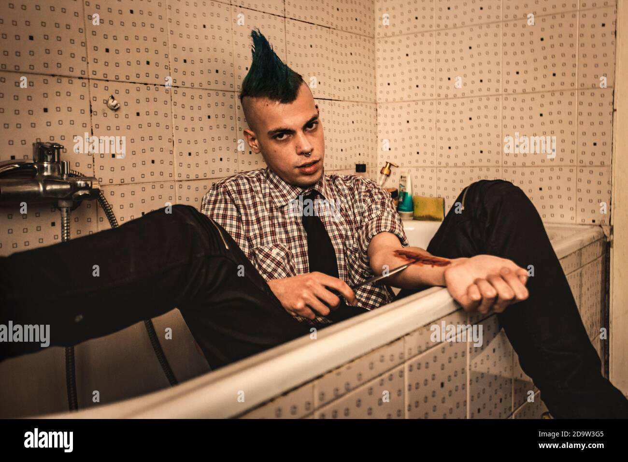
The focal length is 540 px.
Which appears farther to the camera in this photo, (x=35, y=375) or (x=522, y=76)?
(x=522, y=76)

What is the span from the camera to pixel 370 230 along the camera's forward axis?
1.53m

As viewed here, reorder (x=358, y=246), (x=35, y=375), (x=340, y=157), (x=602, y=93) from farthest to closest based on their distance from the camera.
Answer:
(x=340, y=157) > (x=602, y=93) > (x=358, y=246) > (x=35, y=375)

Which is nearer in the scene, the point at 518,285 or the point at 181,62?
the point at 518,285

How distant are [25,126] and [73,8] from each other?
32cm

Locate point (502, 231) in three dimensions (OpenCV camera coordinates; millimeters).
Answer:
(422, 1, 1220)

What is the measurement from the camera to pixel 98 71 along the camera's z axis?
139 centimetres

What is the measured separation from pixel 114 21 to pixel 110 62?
0.11 m

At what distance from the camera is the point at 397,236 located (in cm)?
150

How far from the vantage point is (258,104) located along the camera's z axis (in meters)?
1.53

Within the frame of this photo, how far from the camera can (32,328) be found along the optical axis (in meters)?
0.73

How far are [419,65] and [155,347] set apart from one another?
157 cm

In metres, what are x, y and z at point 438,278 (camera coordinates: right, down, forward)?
(0.26, 0.10, 1.13)

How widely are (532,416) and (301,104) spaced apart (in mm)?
1004

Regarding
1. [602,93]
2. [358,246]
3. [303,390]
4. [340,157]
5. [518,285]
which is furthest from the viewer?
[340,157]

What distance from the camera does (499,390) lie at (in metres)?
1.20

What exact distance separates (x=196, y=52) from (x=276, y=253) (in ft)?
2.17

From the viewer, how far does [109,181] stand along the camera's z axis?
1.43 meters

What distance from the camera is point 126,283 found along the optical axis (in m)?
0.85

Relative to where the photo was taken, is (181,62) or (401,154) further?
(401,154)

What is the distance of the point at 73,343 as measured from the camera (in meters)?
0.83

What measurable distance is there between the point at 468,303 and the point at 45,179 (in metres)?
0.94

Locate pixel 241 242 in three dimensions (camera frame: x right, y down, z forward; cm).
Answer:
(-20, 3, 147)
